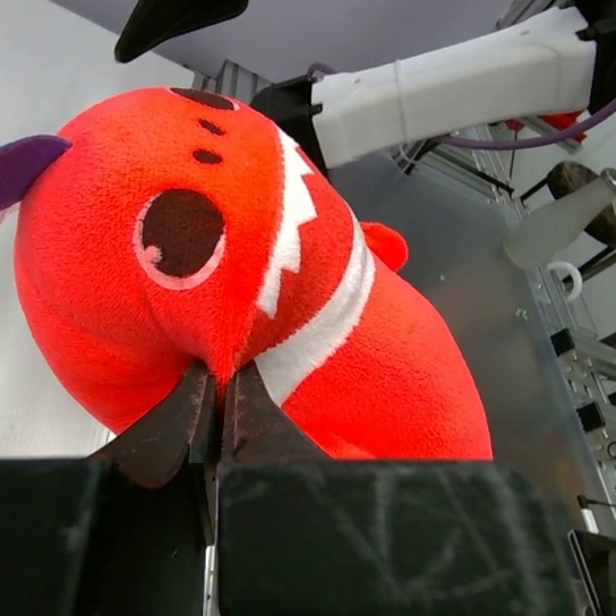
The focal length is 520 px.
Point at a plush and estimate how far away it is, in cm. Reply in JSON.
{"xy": [182, 234], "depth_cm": 12.4}
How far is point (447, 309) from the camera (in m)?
0.626
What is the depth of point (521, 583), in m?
0.029
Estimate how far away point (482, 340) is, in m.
0.624
